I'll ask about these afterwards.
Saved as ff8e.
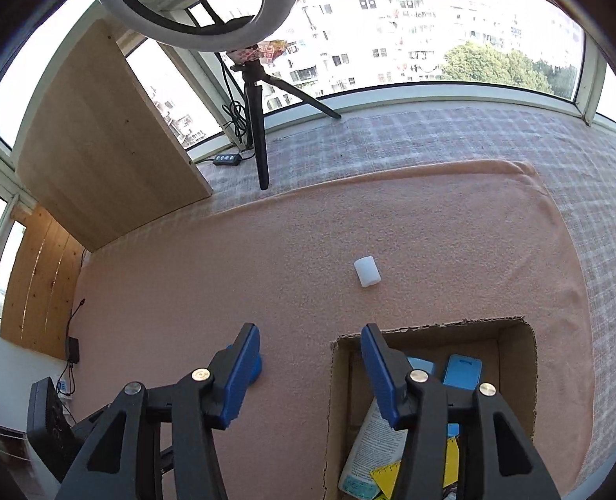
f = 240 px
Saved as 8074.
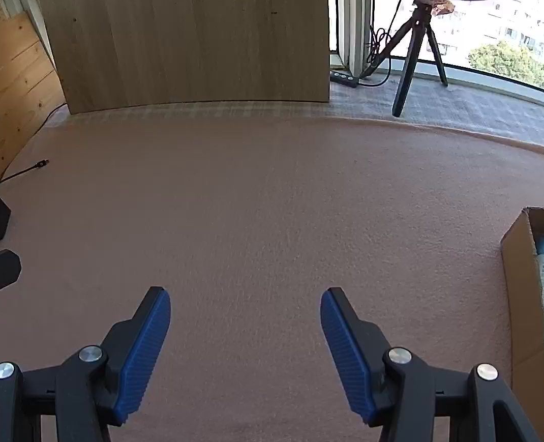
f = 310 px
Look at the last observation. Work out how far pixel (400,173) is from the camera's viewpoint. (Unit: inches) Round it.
15
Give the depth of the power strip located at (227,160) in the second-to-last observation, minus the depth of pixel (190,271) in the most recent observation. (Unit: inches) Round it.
4
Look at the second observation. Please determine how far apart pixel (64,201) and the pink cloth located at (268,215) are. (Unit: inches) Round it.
12
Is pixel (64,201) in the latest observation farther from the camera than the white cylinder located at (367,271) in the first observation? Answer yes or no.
Yes
